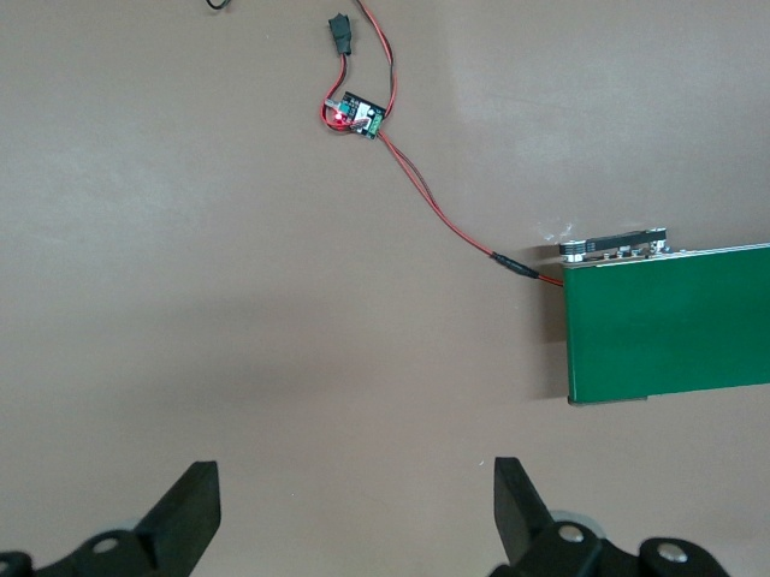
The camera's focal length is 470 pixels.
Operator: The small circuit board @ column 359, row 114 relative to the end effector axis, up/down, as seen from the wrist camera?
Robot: Jog 22.7cm up.
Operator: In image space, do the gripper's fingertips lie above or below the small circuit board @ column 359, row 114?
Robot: In the picture, the gripper's fingertips are below the small circuit board @ column 359, row 114.
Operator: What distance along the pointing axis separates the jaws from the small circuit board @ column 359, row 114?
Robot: Something like 36.5cm.
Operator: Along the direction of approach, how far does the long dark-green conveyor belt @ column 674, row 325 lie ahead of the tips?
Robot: 32.1cm along the approach axis.
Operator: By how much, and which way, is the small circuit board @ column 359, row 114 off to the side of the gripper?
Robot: Maybe 2.3cm left.
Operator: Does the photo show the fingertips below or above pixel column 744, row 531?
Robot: The fingertips appear above pixel column 744, row 531 in the photo.
